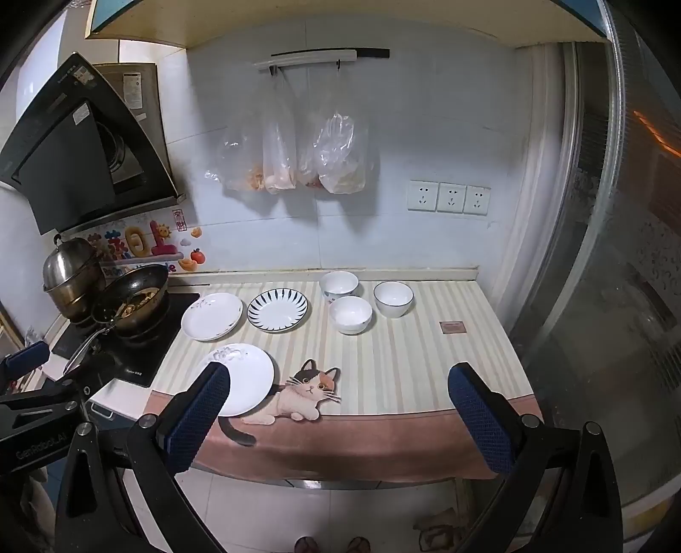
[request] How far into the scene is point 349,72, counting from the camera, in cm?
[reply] 48.3 cm
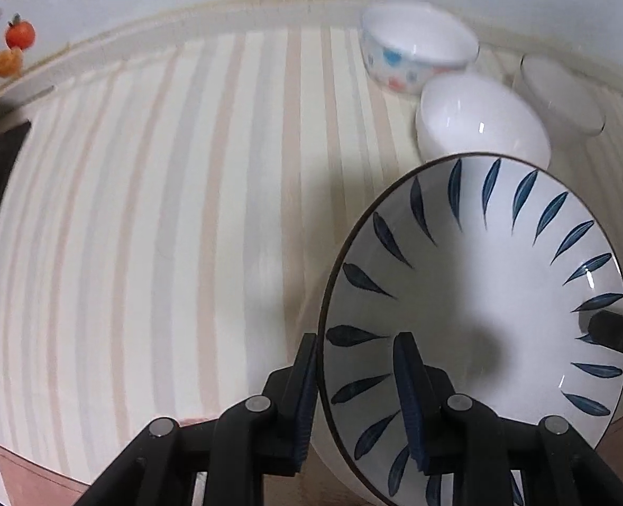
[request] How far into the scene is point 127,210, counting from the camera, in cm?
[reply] 25.8 cm
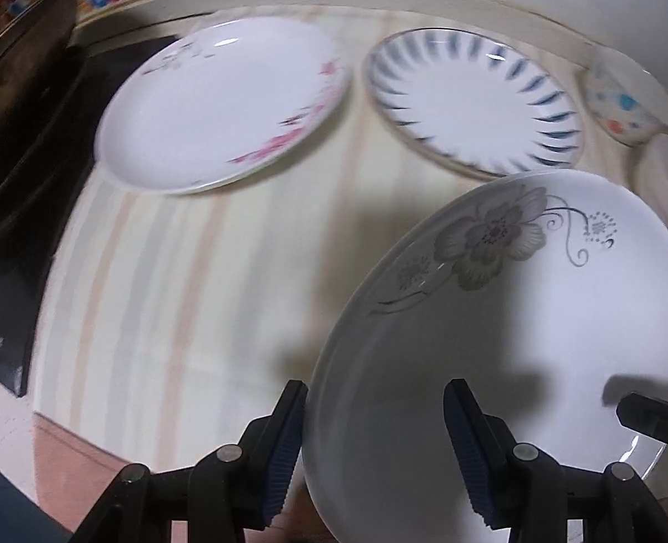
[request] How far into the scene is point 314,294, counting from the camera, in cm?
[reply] 21.3 cm
